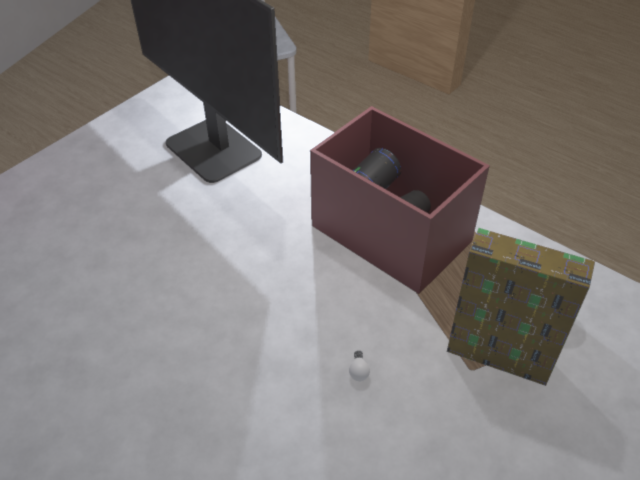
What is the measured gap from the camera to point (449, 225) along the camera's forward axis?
52.67 inches

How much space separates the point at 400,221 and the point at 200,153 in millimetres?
631

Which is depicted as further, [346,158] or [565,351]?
[346,158]

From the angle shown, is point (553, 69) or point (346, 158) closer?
point (346, 158)

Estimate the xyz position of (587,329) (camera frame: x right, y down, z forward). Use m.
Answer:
(0.528, 0.177, 1.342)

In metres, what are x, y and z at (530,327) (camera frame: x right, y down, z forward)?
(0.360, 0.149, 1.161)

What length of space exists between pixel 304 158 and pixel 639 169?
189.1 centimetres

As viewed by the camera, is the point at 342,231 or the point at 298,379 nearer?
the point at 298,379

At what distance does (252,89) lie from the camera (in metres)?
1.408

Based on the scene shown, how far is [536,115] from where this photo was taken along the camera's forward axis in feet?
10.555

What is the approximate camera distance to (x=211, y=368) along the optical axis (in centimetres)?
128.6

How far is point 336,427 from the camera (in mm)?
1201

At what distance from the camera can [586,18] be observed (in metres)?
3.835

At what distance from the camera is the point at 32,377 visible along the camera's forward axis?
1275 mm

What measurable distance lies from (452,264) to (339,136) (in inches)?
14.36

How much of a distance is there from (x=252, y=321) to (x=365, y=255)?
0.284 meters

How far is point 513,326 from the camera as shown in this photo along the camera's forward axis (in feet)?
3.862

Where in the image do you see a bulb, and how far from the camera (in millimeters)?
[359,367], 1241 millimeters
